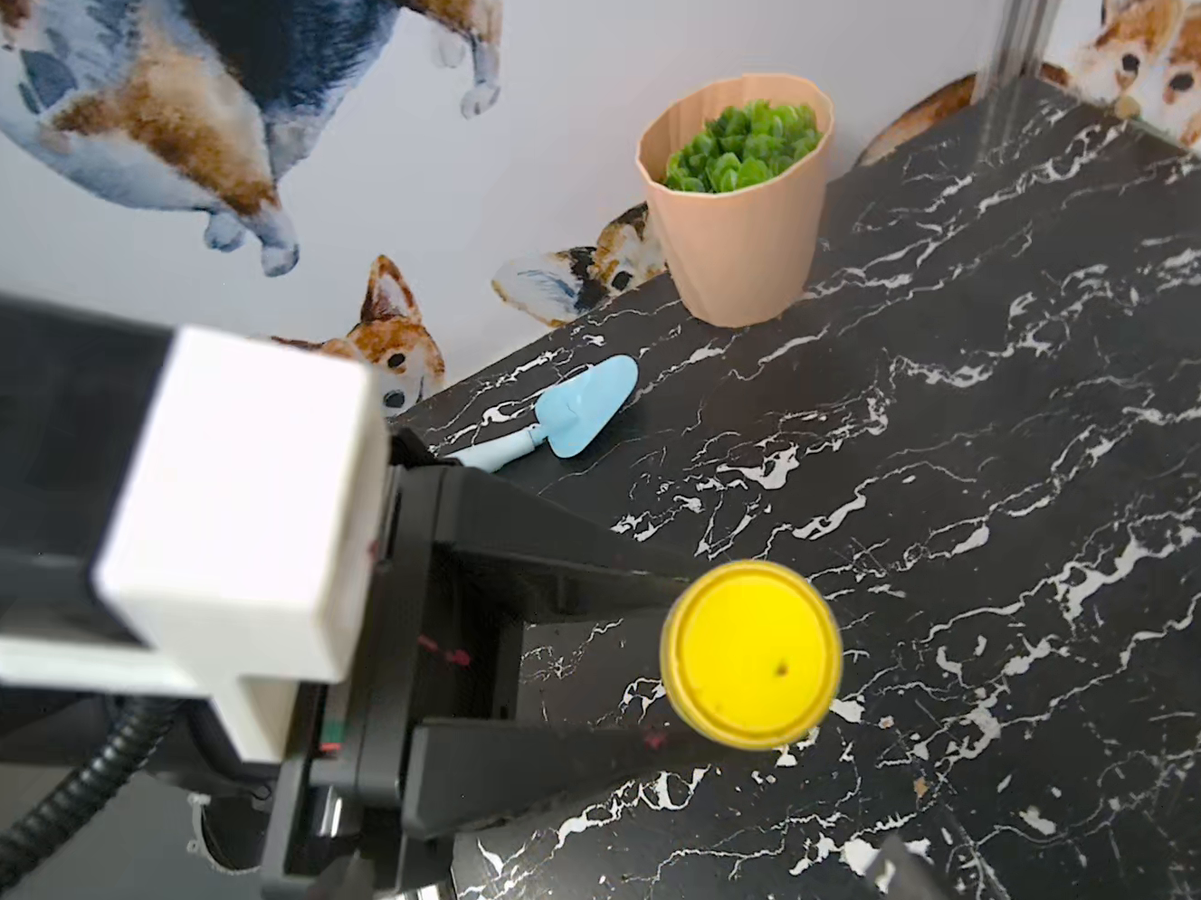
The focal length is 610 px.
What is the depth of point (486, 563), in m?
0.146
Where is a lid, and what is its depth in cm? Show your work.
Position in the image: (753, 654)
Edges: (660, 655), (842, 655)
Size in the image = 842 − 660 = 182 px
True size ≈ 3.4 cm
Depth = focal length × true size ÷ size in the image = 610 × 3.4 ÷ 182 = 11.4 cm
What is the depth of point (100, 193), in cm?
40.7
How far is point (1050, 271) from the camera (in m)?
0.443
